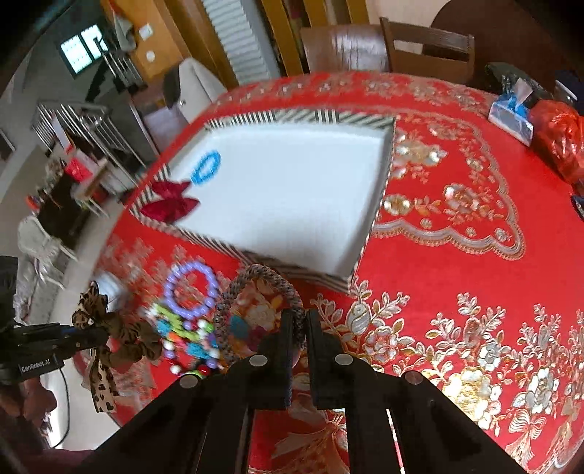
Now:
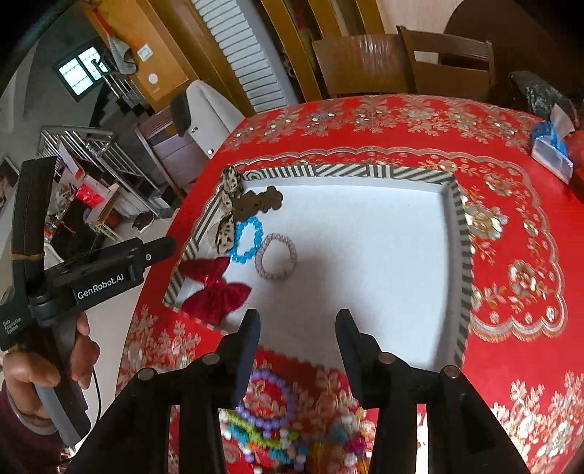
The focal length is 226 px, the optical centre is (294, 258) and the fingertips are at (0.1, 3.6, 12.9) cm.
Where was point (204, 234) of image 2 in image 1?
[174, 167]
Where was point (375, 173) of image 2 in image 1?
[323, 118]
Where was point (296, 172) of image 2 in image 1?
[259, 119]
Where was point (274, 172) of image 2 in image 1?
[239, 119]
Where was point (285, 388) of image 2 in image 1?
[209, 276]
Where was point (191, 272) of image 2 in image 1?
[157, 189]
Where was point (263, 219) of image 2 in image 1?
[224, 154]
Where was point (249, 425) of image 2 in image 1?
[173, 316]
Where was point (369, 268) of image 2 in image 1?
[302, 184]
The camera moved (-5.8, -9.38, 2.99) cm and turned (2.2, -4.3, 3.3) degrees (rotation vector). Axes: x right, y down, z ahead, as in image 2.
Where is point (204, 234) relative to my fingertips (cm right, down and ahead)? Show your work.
In image 1: (174, 167)
Lens distortion: too large to triangulate
Depth ≈ 30.8 cm
Right of the camera ≈ -13.1 cm
Down from the camera ≈ -3.5 cm
From the fingertips = (right, down, depth) − fingertips = (-13.1, -3.5, 30.8) − (0.1, 3.6, 12.9) = (-13.2, -7.1, 17.9) cm
Between the fingers? no
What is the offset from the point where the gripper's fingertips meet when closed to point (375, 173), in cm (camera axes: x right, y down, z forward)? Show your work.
In image 1: (323, 118)
Lens distortion: too large to triangulate
Depth ≈ 25.2 cm
Right of the camera ≈ 10.0 cm
Down from the camera ≈ -10.6 cm
From the fingertips = (right, down, depth) − fingertips = (10.0, -10.6, 25.2) − (0.1, 3.6, 12.9) = (9.9, -14.2, 12.3) cm
Between the fingers? no
